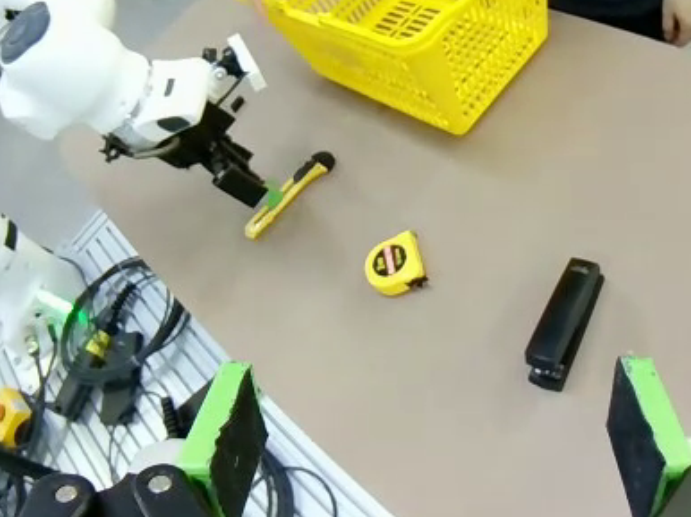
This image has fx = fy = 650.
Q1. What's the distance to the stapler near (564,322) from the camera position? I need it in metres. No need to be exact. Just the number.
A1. 0.55

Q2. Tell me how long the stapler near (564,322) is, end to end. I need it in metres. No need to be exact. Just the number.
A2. 0.12

